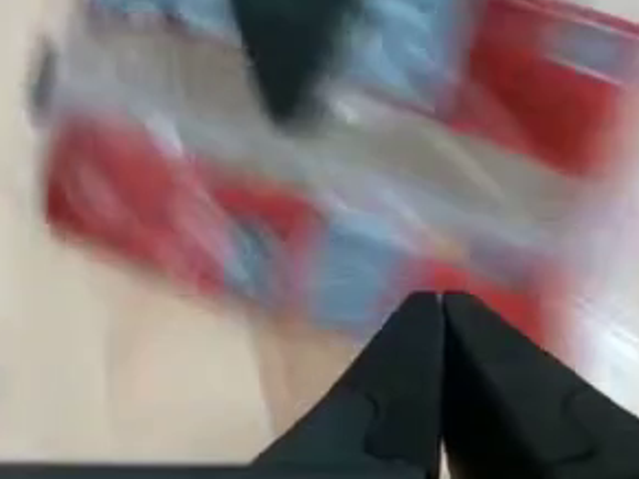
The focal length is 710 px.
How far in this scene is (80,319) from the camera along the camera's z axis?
22.5 cm

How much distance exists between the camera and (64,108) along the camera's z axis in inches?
9.77

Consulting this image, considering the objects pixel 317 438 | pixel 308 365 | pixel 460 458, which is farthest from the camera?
pixel 308 365

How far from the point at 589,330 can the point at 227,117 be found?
133mm

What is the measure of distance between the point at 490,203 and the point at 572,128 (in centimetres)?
3.7

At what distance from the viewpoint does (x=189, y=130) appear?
239 millimetres

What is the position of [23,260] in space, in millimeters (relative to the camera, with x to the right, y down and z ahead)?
(-94, 6, 234)

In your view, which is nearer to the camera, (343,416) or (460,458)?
(343,416)

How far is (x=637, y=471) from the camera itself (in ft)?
0.18

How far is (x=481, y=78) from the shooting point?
229 millimetres

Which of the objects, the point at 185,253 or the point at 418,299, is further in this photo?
the point at 185,253

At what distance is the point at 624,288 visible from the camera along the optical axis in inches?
8.01

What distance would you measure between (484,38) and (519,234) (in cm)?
6.9

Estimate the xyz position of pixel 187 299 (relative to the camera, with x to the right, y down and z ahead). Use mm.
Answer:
(-40, 18, 222)

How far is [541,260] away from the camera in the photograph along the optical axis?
0.21 metres

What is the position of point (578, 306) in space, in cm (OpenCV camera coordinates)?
(7.6, 2.0, 20.4)

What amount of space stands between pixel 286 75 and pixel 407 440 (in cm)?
16.4

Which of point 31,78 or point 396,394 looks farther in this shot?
point 31,78

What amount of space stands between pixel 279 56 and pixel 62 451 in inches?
5.15

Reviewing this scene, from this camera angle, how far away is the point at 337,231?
0.22 meters

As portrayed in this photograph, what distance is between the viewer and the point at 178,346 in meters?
0.22

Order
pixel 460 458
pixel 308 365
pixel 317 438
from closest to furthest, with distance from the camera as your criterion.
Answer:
pixel 317 438 < pixel 460 458 < pixel 308 365
